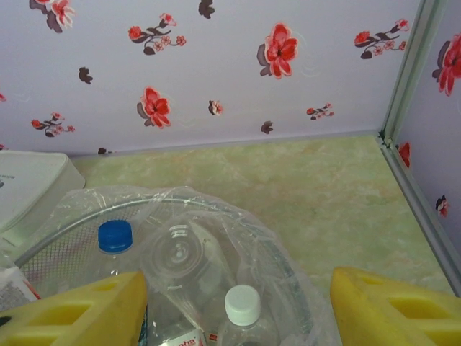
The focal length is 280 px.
Input: After a horizontal flip of the picture, would the white cap at (242, 302) sit further to the right or left than the blue-capped bottle at (117, 257)?
Output: Left.
Input: To line the white cap at (242, 302) up vertically with the blue cap at (114, 233) in the picture, must the white cap at (242, 302) slide to the right?
Output: No.
Input: Which of the gripper's sides, right or left, faces the blue-capped bottle at (117, 257) from the wrist camera's view?
Output: Left.
Input: In the camera view, does sliding the blue cap at (114, 233) toward the white-capped bottle at (248, 324) mean moving it left or right?
Output: Right.
